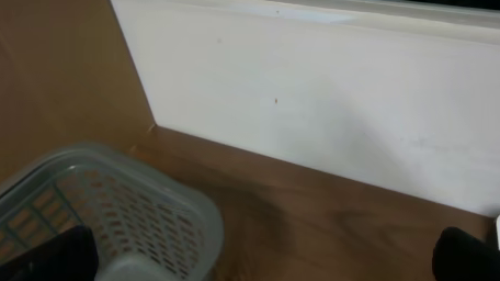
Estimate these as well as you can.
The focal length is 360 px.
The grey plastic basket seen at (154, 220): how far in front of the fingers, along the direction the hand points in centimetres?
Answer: 31.9
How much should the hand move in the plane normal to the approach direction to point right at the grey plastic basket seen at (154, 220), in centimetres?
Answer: 15.4 left, 27.7 down
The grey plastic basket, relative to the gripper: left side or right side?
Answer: left
